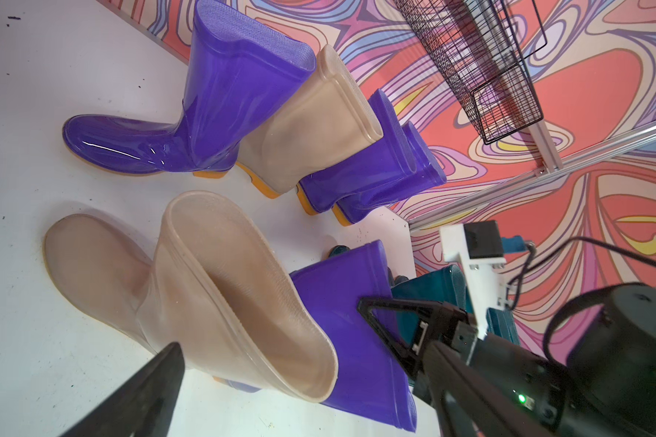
The translucent purple rubber boot seen at 372,393 is located 10 in from the end effector's fingertips.
Centering the tool tip on the glossy beige rubber boot seen at 214,297 calls for a sideways translation of 2 in to the left.
The forward offset of the glossy beige rubber boot seen at 214,297 from the gripper's fingertips along the gripper's pointing direction is 2 in.
